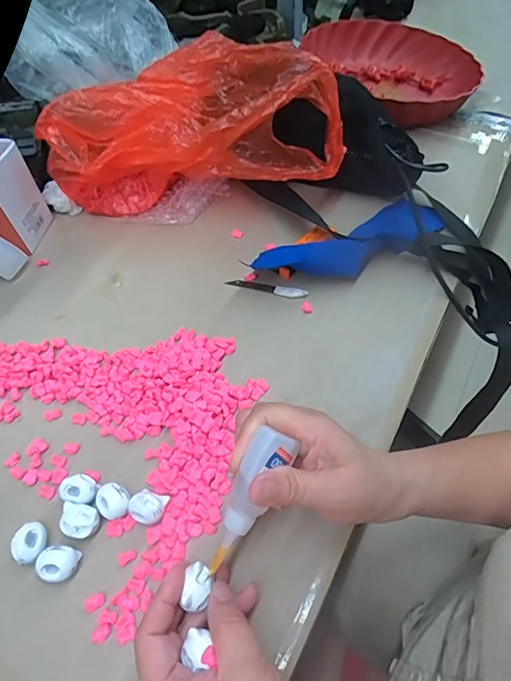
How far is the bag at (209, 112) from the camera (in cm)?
48.9
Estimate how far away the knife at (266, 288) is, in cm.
44.1
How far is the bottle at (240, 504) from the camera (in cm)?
26.6
